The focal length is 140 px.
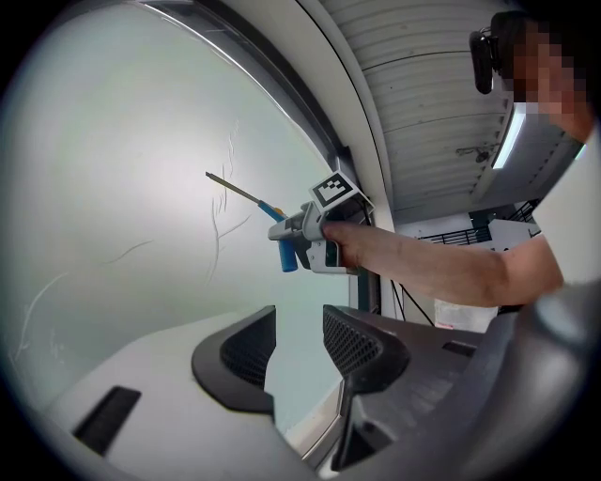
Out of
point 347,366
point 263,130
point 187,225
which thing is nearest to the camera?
point 347,366

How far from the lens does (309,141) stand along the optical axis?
2.096 ft

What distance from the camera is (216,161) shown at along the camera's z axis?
25.1 centimetres

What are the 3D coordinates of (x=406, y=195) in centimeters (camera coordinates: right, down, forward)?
(201.5, -79.6, 222.0)

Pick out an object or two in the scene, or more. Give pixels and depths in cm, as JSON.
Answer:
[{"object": "squeegee", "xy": [246, 193], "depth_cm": 30.7}]

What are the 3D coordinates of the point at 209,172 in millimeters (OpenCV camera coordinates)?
(-172, -129, 237)

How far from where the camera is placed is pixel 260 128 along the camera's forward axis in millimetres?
377

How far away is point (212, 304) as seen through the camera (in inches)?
8.22

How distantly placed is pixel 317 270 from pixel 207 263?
0.18m

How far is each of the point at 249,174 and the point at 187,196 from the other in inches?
6.46

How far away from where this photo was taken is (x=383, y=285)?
4.885 feet

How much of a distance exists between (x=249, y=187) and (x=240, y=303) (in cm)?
25.8

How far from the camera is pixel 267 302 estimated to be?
12.10 inches

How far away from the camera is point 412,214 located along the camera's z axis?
8.540 ft

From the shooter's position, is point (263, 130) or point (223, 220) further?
point (263, 130)

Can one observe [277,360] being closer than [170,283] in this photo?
No

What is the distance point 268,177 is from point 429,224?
3.75 m

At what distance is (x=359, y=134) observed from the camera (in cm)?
108.1
